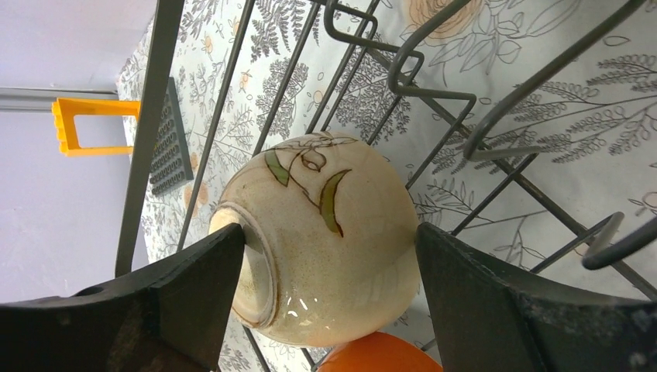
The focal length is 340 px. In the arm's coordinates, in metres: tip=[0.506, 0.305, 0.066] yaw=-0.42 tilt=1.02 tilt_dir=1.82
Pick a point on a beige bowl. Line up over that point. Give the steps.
Beige bowl: at (318, 201)
Where the gripper would land: (329, 230)
Offset right in the picture ≈ 0.006 m, after correcting for the viewing angle (in raw pixels, the point is left of the landing spot)
Offset up in the picture ≈ 0.016 m
Picture right, in the arm's axes = (cos(yaw), sin(yaw)) = (cos(-0.42), sin(-0.42)) = (0.913, -0.408)
Picture up, in the arm's axes = (-sin(yaw), cos(yaw)) = (0.408, 0.913)
Move = offset right × picture right + offset up × picture up = 0.006 × (0.913, -0.408) + 0.016 × (0.408, 0.913) = (0.012, 0.012) m
Goal = tip + move = (0.506, 0.305) + (0.012, 0.012) = (0.518, 0.317) m
Length of the move = √(0.012² + 0.012²) = 0.017 m
Already lined up (within 0.02 m)? 0.017 < 0.02, so yes
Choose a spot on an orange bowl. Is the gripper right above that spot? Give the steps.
Orange bowl: at (380, 353)
Where the gripper would land: (329, 230)
Offset right in the picture ≈ 0.011 m
Offset up in the picture ≈ -0.065 m
Picture right, in the arm's axes = (cos(yaw), sin(yaw)) = (cos(-0.42), sin(-0.42)) = (0.913, -0.408)
Picture up, in the arm's axes = (-sin(yaw), cos(yaw)) = (0.408, 0.913)
Move = offset right × picture right + offset up × picture up = 0.011 × (0.913, -0.408) + (-0.065) × (0.408, 0.913) = (-0.016, -0.064) m
Goal = tip + move = (0.506, 0.305) + (-0.016, -0.064) = (0.490, 0.241) m
Length of the move = √((-0.016)² + (-0.064)²) = 0.066 m
Lined up (within 0.02 m)? 0.066 ≥ 0.02, so no
